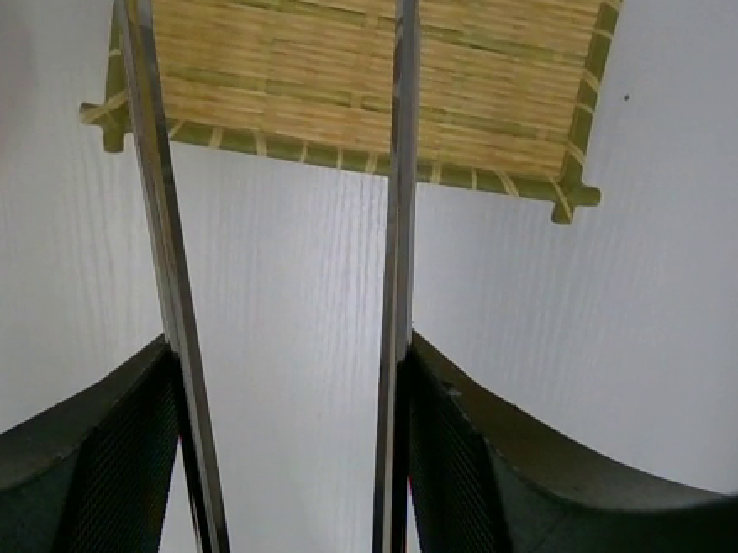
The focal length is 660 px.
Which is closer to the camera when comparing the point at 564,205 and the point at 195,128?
the point at 195,128

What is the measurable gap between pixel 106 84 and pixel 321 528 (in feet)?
0.85

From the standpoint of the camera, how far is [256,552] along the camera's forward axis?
36.9 cm

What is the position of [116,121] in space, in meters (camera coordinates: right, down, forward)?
(-0.099, -0.061, 0.248)

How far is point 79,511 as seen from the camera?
7.1 centimetres

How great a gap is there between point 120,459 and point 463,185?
0.23m

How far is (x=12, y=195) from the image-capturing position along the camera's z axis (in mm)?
277

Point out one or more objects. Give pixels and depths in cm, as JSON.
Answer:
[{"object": "yellow woven mat", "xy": [305, 39], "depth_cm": 27.2}]

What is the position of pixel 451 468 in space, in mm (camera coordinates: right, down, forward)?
(11, 27, 94)

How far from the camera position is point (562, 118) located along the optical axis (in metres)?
0.30

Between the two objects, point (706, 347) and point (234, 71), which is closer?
point (234, 71)

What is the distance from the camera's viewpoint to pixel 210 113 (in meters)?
0.27

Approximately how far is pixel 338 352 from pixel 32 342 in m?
0.15

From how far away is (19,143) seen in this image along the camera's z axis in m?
0.27

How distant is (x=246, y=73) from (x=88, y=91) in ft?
0.23

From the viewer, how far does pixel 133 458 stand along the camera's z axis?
0.307ft

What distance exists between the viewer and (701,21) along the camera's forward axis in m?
0.31

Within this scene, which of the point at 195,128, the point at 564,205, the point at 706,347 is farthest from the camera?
the point at 706,347
